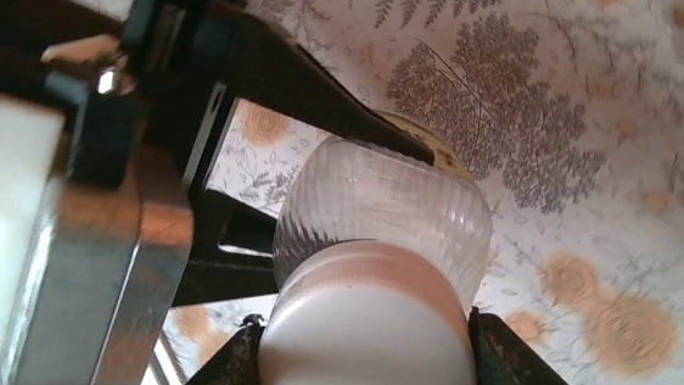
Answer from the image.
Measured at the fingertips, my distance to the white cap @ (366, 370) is 0.01 metres.
